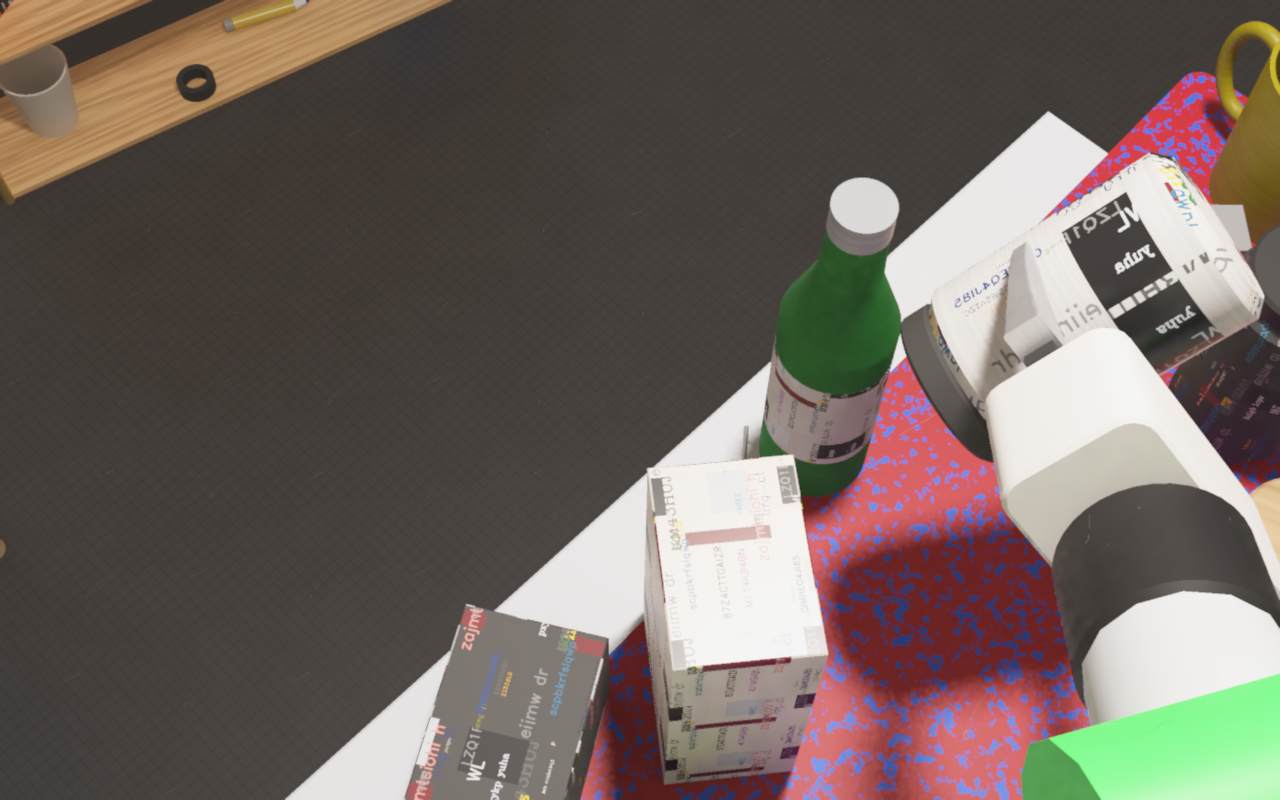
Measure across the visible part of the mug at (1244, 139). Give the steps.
Physical span ≈ 11.0 cm
Opposite edges: (1244, 24), (1244, 212)
Apparent span = 212 - 24 = 188 px
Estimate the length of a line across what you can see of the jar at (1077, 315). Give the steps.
Physical span ≈ 13.5 cm
Opposite edges: (934, 407), (1222, 224)
Apparent span = √((1222 - 934)² + (407 - 224)²) = 341 px
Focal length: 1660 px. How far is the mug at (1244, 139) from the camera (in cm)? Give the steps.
Depth = focal length × physical span / apparent span = 1660 × 11.0 / 188 = 97.1 cm
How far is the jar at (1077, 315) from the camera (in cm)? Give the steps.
Depth = focal length × physical span / apparent span = 1660 × 13.5 / 341 = 65.7 cm
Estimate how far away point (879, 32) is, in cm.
228.1
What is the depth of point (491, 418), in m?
1.981
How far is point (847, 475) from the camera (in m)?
0.906
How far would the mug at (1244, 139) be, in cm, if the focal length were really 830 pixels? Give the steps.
Depth = focal length × physical span / apparent span = 830 × 11.0 / 188 = 48.6 cm
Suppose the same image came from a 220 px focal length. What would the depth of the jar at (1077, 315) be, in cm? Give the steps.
Depth = focal length × physical span / apparent span = 220 × 13.5 / 341 = 8.7 cm
